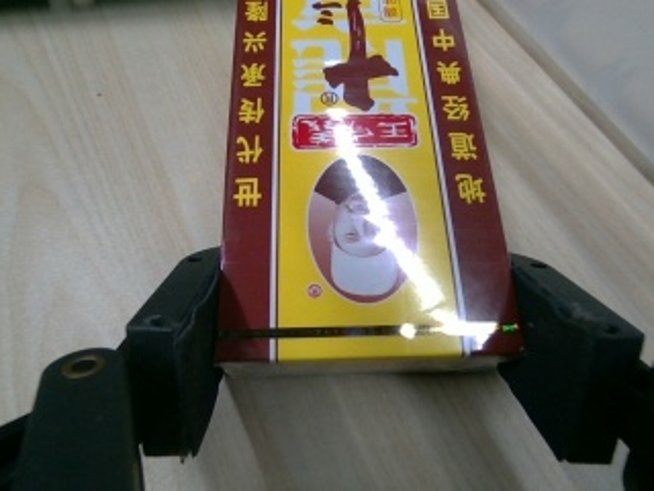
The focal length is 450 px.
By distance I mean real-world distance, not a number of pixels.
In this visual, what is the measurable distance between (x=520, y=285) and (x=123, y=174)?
108 mm

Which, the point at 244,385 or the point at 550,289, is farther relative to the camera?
the point at 244,385

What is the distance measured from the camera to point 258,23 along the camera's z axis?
3.96 inches

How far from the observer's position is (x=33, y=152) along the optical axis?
13.0cm

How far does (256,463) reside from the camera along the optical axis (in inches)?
3.86

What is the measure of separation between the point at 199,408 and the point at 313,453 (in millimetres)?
39

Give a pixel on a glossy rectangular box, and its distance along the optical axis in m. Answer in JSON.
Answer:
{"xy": [358, 185], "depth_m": 0.084}

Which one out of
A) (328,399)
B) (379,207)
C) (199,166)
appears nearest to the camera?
(379,207)

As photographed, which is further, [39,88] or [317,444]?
[39,88]

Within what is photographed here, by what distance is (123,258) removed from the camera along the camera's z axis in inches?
4.59

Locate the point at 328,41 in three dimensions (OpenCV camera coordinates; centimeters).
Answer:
(0.0, -4.5, 9.8)

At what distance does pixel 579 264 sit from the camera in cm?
11.5

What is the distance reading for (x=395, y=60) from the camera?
0.314 ft

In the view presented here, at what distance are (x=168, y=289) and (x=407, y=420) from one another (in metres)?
0.06

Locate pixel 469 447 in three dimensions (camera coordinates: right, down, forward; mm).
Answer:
(32, 45, 99)

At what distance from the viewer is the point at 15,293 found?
11.3 centimetres

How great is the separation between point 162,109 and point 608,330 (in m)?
0.13

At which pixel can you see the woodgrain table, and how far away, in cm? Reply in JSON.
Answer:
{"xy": [37, 185], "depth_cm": 12.5}

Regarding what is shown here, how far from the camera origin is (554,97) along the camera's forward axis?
13.6 cm
